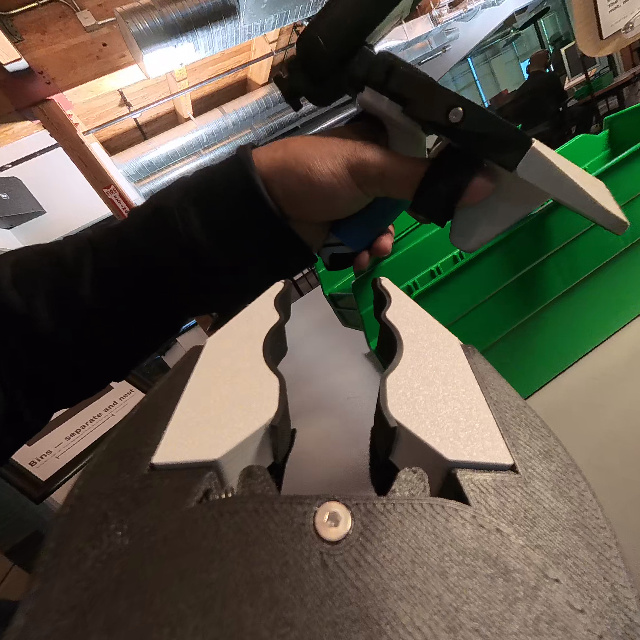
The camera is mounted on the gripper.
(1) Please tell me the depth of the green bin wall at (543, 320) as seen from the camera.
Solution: 17.7 centimetres
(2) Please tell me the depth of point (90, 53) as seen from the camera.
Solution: 247.5 centimetres
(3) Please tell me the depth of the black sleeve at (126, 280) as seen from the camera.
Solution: 20.7 centimetres
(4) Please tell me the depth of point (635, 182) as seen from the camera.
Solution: 16.8 centimetres
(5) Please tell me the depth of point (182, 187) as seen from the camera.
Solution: 18.7 centimetres
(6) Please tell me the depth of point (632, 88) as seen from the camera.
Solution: 284.3 centimetres
